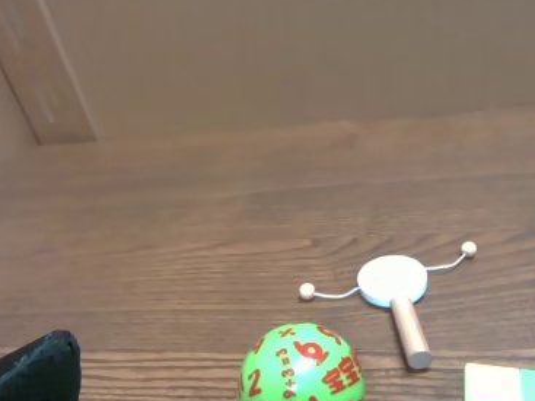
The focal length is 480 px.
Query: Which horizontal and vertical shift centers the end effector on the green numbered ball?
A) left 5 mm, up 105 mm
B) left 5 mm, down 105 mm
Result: B)
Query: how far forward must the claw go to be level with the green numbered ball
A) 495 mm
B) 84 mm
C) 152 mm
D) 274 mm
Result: B)
